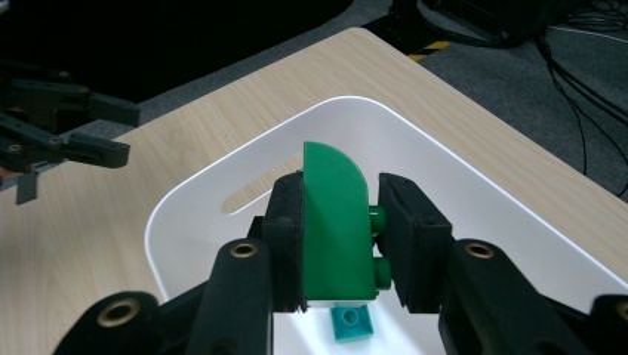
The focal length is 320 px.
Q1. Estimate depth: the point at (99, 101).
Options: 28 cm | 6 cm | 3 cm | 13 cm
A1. 28 cm

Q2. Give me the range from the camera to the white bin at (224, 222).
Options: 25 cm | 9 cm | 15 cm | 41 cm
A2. 25 cm

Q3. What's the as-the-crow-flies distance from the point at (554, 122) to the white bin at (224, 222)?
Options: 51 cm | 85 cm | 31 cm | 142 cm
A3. 142 cm

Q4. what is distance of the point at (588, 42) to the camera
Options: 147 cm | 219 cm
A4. 147 cm

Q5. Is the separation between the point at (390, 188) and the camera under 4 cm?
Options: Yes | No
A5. No

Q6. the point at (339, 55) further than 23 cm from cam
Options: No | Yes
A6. Yes

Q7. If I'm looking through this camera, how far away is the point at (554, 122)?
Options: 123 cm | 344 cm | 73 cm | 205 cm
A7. 123 cm

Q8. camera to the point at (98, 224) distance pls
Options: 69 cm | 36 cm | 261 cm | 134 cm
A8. 36 cm

